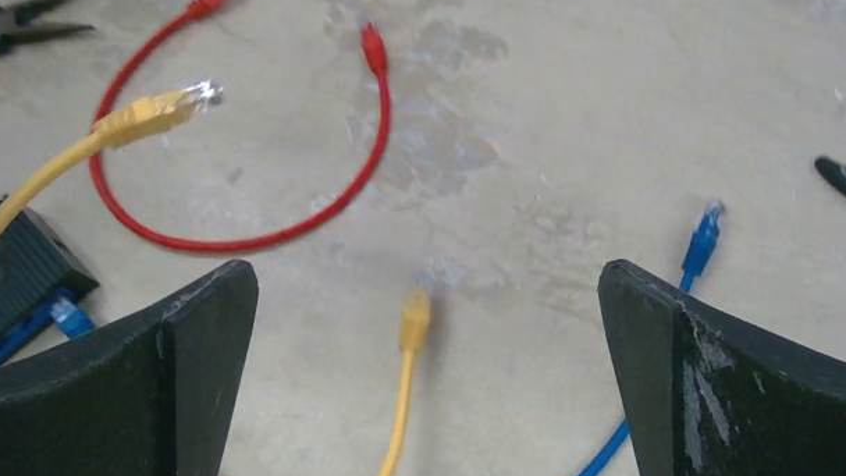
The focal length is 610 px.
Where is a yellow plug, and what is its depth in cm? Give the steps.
Location: (150, 116)
Edges: (94, 134), (221, 92)
Size in pixels = sqrt((221 - 94)**2 + (134 - 92)**2) = 134 px
Actual size ~ 4.4 cm
Depth = focal length * actual size / size in pixels = 610 * 4.4 / 134 = 20.0 cm
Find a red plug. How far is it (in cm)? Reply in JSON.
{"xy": [372, 39], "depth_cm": 39.5}
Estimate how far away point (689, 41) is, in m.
0.409
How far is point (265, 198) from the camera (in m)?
0.358
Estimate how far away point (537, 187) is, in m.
0.361
